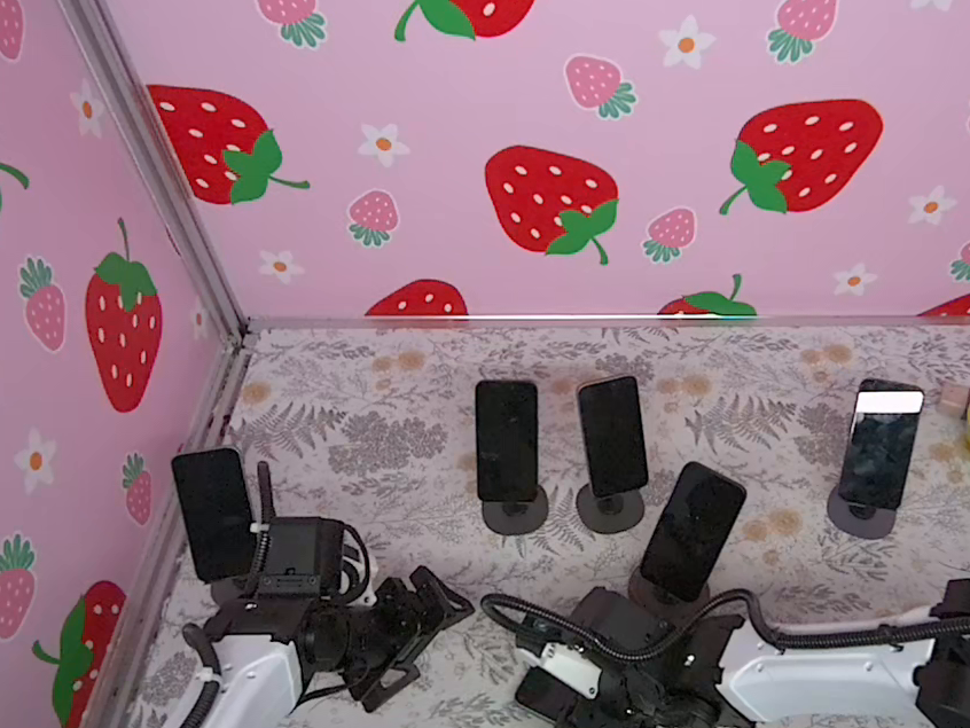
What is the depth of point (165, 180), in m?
1.041
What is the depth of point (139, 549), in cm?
103.4
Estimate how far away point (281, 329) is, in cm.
123.3
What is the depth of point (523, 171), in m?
1.084
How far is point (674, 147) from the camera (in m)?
1.060
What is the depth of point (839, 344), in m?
1.214
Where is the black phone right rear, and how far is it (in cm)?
(884, 422), 95.9 cm
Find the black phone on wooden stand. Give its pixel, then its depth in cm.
(685, 543), 101.6 cm
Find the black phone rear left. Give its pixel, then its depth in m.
(508, 429), 0.952 m
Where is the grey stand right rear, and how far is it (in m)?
(863, 522), 1.022 m
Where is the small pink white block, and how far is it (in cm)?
(953, 397), 112.0 cm
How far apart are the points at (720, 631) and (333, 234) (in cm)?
78.3
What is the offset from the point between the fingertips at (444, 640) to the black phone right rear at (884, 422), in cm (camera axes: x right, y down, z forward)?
48.6, -22.0, 10.5
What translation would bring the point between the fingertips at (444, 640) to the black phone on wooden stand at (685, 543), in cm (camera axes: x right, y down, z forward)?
26.4, -7.1, 16.2
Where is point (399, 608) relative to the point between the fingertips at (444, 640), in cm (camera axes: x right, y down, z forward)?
-2.5, -5.5, -8.9
